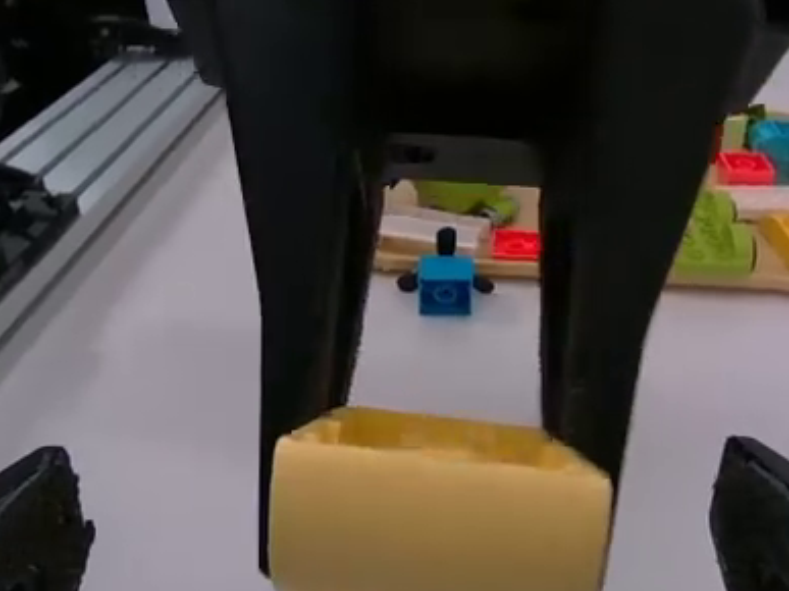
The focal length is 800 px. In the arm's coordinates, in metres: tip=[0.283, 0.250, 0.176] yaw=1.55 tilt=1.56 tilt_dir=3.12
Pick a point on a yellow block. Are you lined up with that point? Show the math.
Yellow block: pixel (467, 526)
Where the gripper would land if it went straight down: (397, 488)
Gap right in the picture ≈ 0.006 m
Gap up in the picture ≈ -0.017 m
Picture right, in the arm's axes = (cos(yaw), sin(yaw)) = (cos(1.55), sin(1.55)) = (0.021, 1.000)
Picture up, in the arm's axes = (-sin(yaw), cos(yaw)) = (-1.000, 0.021)
Move = gap right * picture right + gap up * picture up = 0.006 * (0.021, 1.000) + (-0.017) * (-1.000, 0.021) = (0.017, 0.006) m
Goal = tip + move = (0.283, 0.250) + (0.017, 0.006) = (0.300, 0.256) m
Length of the move = sqrt(0.017^2 + 0.006^2) = 0.018 m
Lined up (within 0.02 m)? 0.018 < 0.02, so yes
